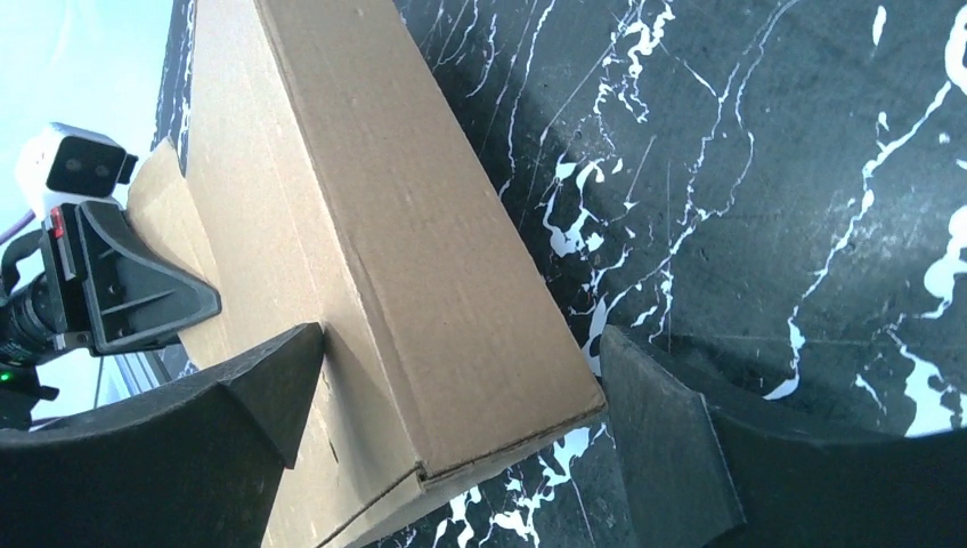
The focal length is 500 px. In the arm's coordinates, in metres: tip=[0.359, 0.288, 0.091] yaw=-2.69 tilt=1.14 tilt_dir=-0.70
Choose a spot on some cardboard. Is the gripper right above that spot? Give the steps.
Cardboard: at (333, 216)
Spot straight below the gripper: (458, 337)
Gap right in the image ≈ -0.021 m
Gap up in the image ≈ 0.036 m
Image right, in the arm's axes = (cos(yaw), sin(yaw)) = (cos(-2.69), sin(-2.69)) = (-0.900, -0.436)
Image up, in the arm's axes = (-sin(yaw), cos(yaw)) = (0.436, -0.900)
Move = gap right × image right + gap up × image up = -0.021 × (-0.900, -0.436) + 0.036 × (0.436, -0.900) = (0.035, -0.023) m
Target = tip + move = (0.359, 0.288) + (0.035, -0.023) = (0.394, 0.265) m
Length of the move = √(0.035² + (-0.023)²) = 0.042 m
Lined up (within 0.02 m)? 0.042 ≥ 0.02, so no
